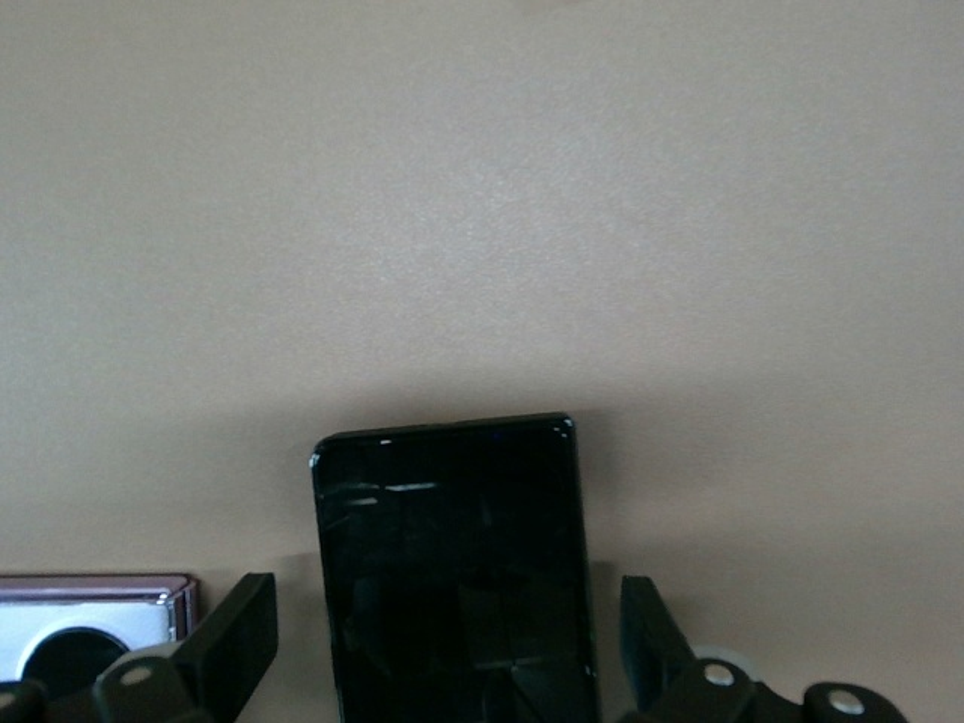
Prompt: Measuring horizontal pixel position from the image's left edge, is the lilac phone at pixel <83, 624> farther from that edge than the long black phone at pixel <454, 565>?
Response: no

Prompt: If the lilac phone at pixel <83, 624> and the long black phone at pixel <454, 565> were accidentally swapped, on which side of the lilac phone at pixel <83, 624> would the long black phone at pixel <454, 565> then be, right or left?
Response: left

